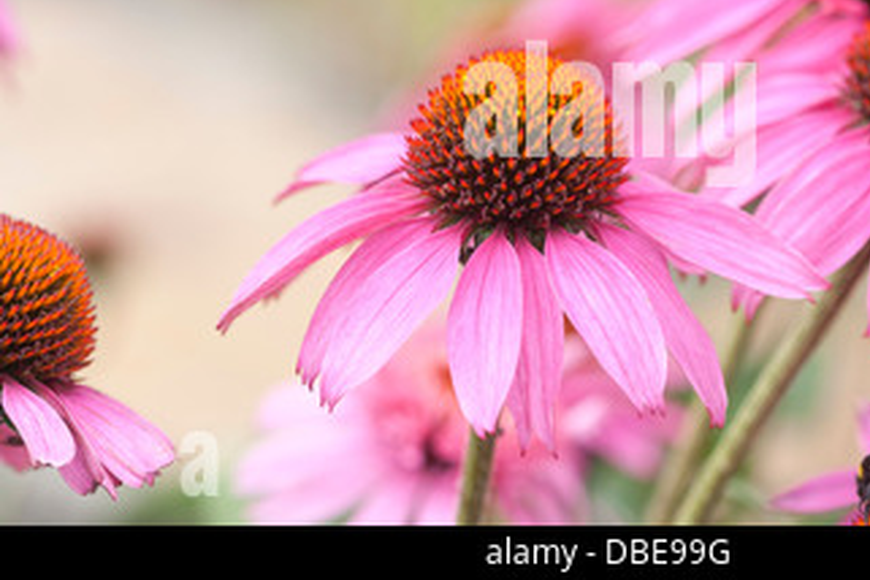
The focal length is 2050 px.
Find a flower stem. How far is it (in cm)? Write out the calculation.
Pixel: (765, 397)
Endpoints: (681, 524), (868, 245)
Apparent size = sqrt((868 - 681)^2 + (524 - 245)^2) = 336 px
Real size: about 5.7 cm
Depth = focal length * real size / apparent size = 2050 * 5.7 / 336 = 34.8 cm
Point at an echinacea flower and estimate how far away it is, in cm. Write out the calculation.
Pixel: (519, 253)
Endpoints: (275, 247), (822, 280)
Apparent size = sqrt((822 - 275)^2 + (280 - 247)^2) = 548 px
Real size: about 8.6 cm
Depth = focal length * real size / apparent size = 2050 * 8.6 / 548 = 32.2 cm
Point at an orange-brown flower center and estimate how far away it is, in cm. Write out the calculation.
Pixel: (516, 145)
Endpoints: (407, 142), (622, 150)
Apparent size = sqrt((622 - 407)^2 + (150 - 142)^2) = 215 px
Real size: about 3.5 cm
Depth = focal length * real size / apparent size = 2050 * 3.5 / 215 = 33.4 cm
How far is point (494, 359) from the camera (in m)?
0.301
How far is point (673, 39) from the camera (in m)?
0.409
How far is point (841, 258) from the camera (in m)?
0.333
